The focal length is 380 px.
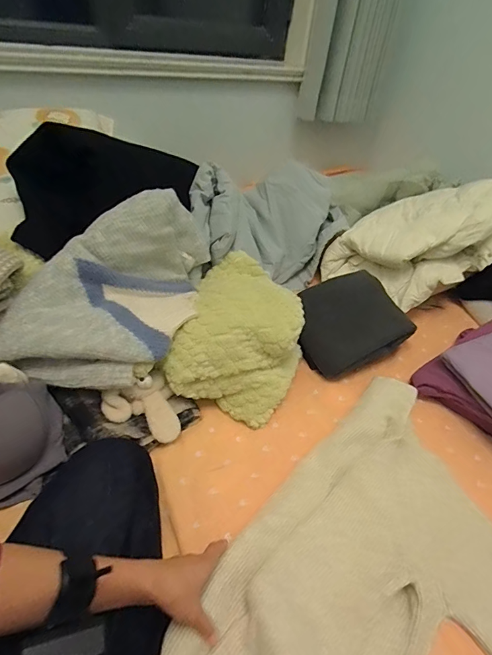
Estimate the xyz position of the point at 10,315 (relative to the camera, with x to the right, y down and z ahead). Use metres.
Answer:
(-0.374, -0.018, 0.603)

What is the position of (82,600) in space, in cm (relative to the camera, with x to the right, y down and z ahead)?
(-15.4, 25.9, 36.0)

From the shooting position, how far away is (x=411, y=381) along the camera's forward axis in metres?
0.796

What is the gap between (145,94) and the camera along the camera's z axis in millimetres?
1141

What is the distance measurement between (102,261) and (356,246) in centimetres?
61.3

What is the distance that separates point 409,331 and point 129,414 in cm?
59.5

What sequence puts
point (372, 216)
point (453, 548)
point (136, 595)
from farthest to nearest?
point (372, 216), point (453, 548), point (136, 595)

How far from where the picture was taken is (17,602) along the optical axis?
329 mm

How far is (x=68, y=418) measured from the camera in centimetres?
63.4

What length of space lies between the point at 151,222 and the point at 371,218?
60.0 centimetres

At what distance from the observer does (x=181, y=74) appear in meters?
1.144

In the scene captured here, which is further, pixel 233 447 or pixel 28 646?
pixel 233 447

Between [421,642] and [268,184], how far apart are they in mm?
983

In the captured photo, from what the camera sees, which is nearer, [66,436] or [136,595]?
[136,595]

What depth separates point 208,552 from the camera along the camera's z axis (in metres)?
0.487

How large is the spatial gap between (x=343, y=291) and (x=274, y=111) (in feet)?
2.658

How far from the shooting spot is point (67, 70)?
993mm

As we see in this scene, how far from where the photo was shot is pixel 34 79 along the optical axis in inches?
37.51

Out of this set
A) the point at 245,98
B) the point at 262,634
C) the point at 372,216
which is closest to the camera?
the point at 262,634

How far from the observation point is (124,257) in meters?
0.711

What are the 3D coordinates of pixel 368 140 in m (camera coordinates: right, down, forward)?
(0.455, -0.693, 1.409)

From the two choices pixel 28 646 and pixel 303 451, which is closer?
pixel 28 646

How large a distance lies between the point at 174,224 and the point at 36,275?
0.275 metres
